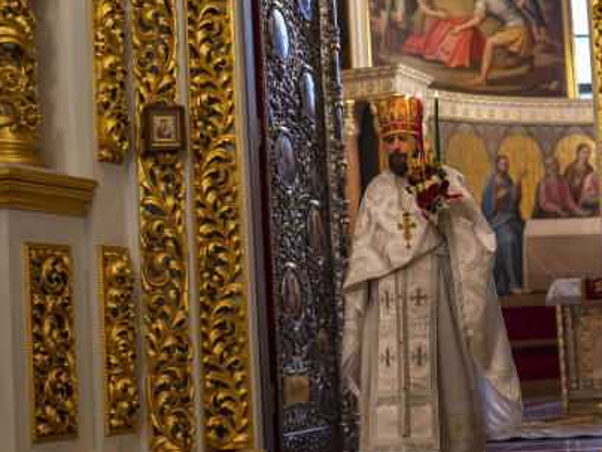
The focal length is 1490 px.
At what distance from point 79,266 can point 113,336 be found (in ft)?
1.31

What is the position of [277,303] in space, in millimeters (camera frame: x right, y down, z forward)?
(-133, 453, 8758)

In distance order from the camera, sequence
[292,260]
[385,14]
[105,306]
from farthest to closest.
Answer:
[385,14] > [292,260] > [105,306]

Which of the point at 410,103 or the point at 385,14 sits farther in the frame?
the point at 385,14

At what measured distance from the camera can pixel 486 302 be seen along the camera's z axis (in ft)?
27.1

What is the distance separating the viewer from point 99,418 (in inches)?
303

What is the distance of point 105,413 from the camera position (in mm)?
7679

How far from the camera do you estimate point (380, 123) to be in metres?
8.78

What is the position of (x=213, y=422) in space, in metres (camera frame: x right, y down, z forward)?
(-0.46, 1.05, 8.01)

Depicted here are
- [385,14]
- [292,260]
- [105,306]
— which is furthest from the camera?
[385,14]

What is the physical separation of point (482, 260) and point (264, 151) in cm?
146

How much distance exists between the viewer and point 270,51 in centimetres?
899

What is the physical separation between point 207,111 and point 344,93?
927cm

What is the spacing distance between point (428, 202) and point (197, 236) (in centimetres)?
129

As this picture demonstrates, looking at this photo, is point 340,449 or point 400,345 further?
point 340,449

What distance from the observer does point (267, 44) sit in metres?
8.94

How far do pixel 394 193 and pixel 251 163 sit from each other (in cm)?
87

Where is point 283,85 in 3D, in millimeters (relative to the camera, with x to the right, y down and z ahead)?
(-104, -862, 9197)

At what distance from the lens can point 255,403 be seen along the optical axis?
26.6 feet

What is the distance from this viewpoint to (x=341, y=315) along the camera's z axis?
9855 millimetres

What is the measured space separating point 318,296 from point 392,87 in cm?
785

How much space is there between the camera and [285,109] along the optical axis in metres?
9.24

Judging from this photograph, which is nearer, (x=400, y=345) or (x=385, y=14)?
(x=400, y=345)
